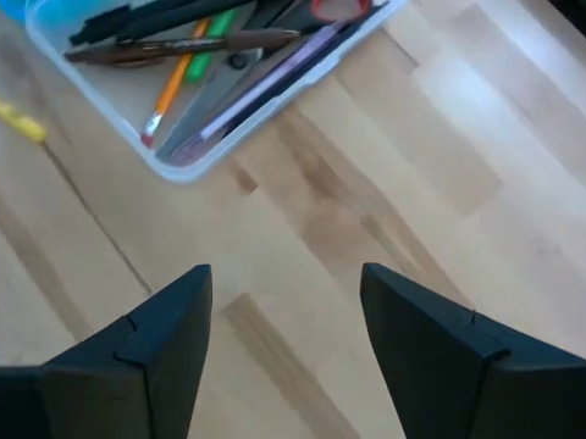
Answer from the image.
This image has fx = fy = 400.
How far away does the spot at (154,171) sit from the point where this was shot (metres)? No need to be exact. Roughly 0.23 metres from the viewpoint.
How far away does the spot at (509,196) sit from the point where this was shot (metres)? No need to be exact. Roughly 0.27 metres from the viewpoint.
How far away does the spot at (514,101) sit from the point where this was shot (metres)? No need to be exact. Roughly 0.29 metres from the viewpoint.
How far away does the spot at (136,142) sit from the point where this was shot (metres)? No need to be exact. Roughly 0.23 metres from the viewpoint.
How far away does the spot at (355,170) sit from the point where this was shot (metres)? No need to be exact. Roughly 0.25 metres from the viewpoint.
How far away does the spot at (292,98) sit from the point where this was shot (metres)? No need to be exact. Roughly 0.26 metres from the viewpoint.
